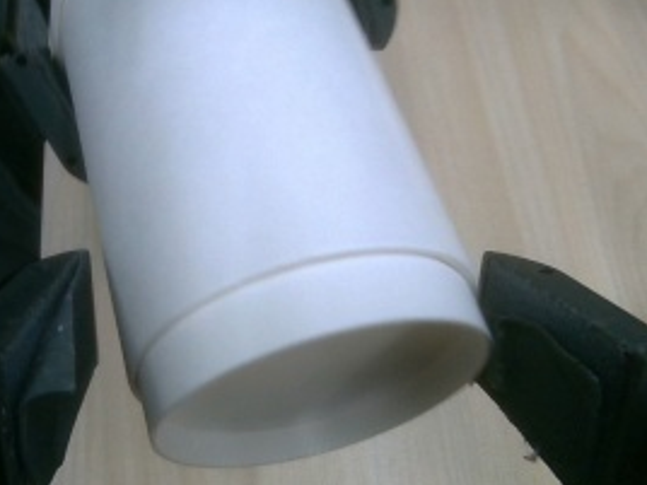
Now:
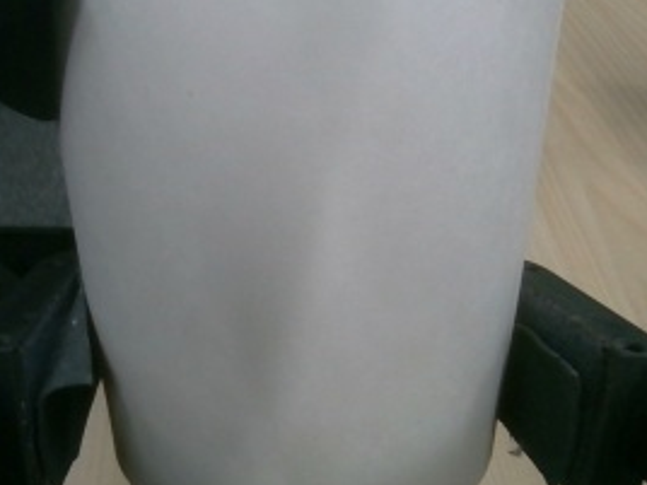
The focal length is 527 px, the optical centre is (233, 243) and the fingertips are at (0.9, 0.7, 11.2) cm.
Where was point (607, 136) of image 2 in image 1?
out of view
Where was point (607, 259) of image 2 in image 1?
[569, 112]
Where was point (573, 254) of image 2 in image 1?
[538, 108]
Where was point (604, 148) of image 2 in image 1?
out of view
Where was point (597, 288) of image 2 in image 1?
[554, 143]
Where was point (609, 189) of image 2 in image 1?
[583, 37]
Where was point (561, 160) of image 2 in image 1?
[542, 5]
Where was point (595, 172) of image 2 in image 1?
[573, 19]
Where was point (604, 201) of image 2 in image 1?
[577, 52]
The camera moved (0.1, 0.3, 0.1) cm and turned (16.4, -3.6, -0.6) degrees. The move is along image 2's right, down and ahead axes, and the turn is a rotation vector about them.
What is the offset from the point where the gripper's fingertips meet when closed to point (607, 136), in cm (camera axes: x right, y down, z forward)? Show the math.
Match in image 1: out of view, so can't triangulate
Depth by eye ≈ 28.4 cm
Right of the camera ≈ 20.4 cm
Down from the camera ≈ -5.8 cm
From the fingertips = (right, down, depth) − fingertips = (20.4, -5.8, 28.4) − (0.9, 0.7, 11.2) = (19.5, -6.5, 17.2) cm
If I closed now, would that point be between the fingertips? no
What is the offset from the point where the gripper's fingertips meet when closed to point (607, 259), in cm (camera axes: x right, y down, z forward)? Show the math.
Match in image 1: (569, 112)
Lens distortion: small
With the camera's turn undone = (569, 112) rotated by (-16.4, 3.6, 0.6) degrees = (608, 267)
Parallax in y = 267 − 259 = 8 px, too small to triangulate
Depth by eye ≈ 23.6 cm
Right of the camera ≈ 16.9 cm
Down from the camera ≈ 0.7 cm
From the fingertips = (right, down, depth) − fingertips = (16.9, 0.7, 23.6) − (0.9, 0.7, 11.2) = (16.0, 0.0, 12.4) cm
If I closed now, would that point be between the fingertips? no
